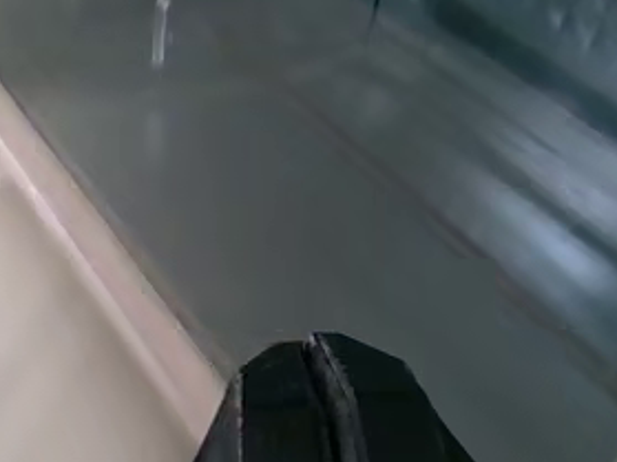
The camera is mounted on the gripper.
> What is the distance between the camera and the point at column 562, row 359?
approximately 27.7 centimetres
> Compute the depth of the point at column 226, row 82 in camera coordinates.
approximately 35.5 centimetres
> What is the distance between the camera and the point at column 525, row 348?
approximately 27.8 centimetres
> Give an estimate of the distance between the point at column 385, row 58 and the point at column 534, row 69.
approximately 6.8 centimetres
